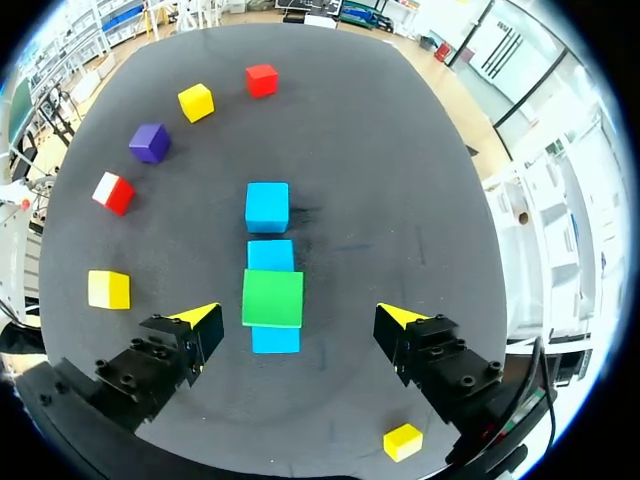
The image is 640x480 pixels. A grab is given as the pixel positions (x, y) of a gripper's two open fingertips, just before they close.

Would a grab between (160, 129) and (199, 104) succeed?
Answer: No

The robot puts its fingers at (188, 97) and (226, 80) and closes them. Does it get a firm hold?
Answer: No

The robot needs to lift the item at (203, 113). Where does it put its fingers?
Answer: [[176, 118], [217, 97]]

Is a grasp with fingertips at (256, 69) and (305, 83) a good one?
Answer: No

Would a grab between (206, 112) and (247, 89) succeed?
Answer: No

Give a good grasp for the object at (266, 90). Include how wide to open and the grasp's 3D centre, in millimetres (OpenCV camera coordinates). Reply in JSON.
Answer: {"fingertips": [[240, 89], [279, 80]], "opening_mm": 53, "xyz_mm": [-56, -185, 213]}

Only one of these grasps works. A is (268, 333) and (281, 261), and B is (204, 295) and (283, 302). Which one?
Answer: A

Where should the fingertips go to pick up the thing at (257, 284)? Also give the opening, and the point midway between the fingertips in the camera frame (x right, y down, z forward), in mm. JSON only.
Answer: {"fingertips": [[232, 296], [313, 299]], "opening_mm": 52, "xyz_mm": [-21, 42, 129]}

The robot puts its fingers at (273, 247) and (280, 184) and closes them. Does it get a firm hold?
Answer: Yes

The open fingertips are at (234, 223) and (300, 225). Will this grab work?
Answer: Yes

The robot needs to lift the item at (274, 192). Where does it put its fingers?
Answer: [[235, 212], [300, 214]]

